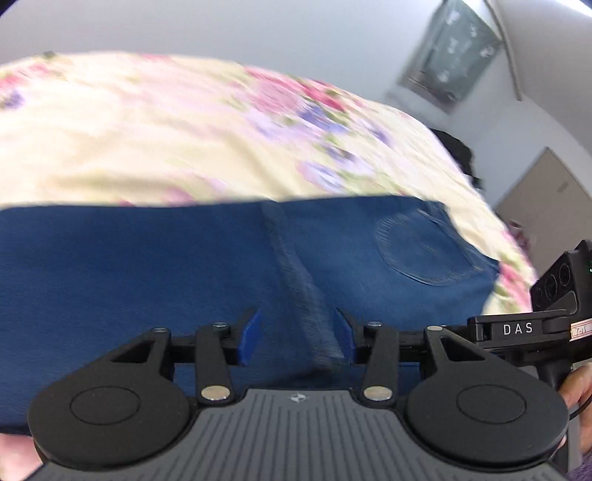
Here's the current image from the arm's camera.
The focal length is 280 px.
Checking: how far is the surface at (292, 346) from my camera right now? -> approximately 21.9 centimetres
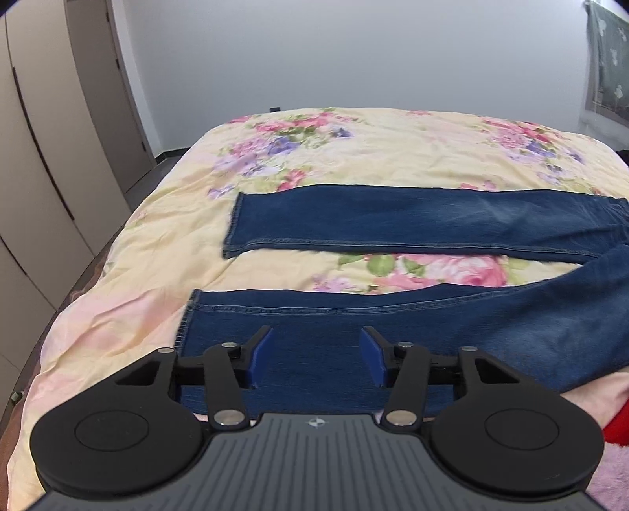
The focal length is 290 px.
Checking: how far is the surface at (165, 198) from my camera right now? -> approximately 58.5 centimetres
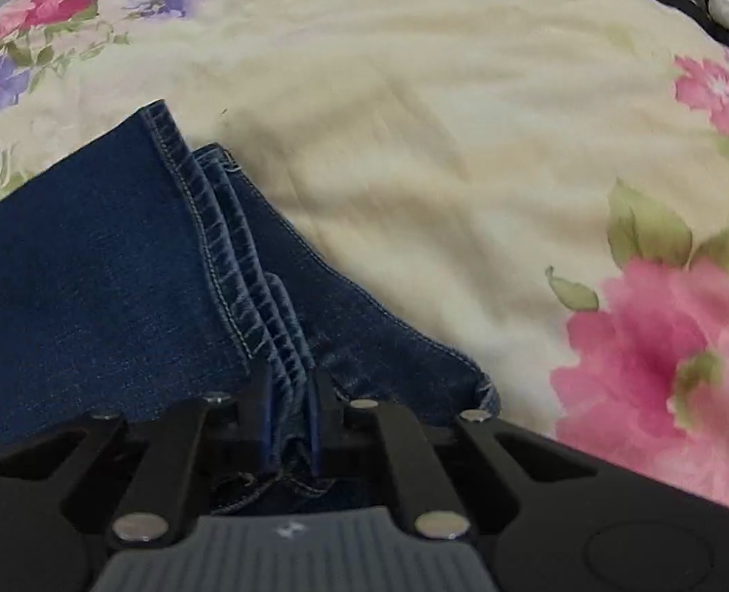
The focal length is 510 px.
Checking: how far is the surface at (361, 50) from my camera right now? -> approximately 28.8 centimetres
